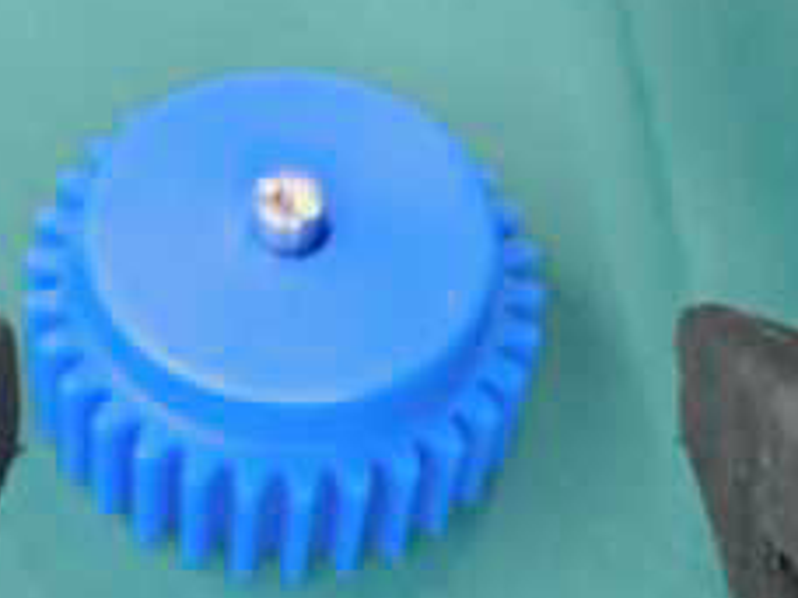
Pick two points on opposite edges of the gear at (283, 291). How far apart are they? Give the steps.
Real size ≈ 9.4 cm
Edge pixels: (283, 71), (283, 575)
Apparent size = 575 - 71 = 504 px
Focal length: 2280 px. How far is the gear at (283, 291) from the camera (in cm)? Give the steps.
Depth = focal length * real size / apparent size = 2280 * 9.4 / 504 = 42.5 cm
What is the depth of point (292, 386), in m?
0.38
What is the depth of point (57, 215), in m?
0.41
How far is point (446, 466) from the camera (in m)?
0.39
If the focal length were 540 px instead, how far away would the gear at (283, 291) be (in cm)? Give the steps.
Depth = focal length * real size / apparent size = 540 * 9.4 / 504 = 10.1 cm
